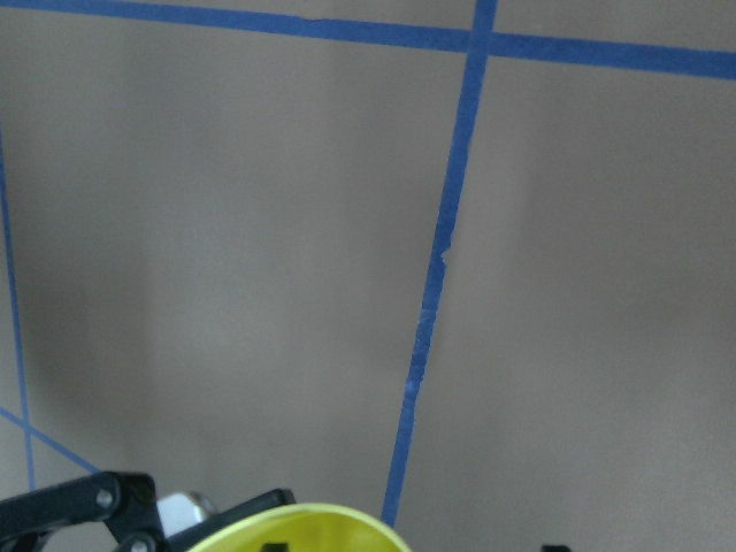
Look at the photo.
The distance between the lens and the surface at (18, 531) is 0.176 m.
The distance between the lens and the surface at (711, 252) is 0.224 m.
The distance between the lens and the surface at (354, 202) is 0.299 m.
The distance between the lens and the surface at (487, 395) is 0.290 m.
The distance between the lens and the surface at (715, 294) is 0.227 m.
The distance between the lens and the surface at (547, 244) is 0.255 m.
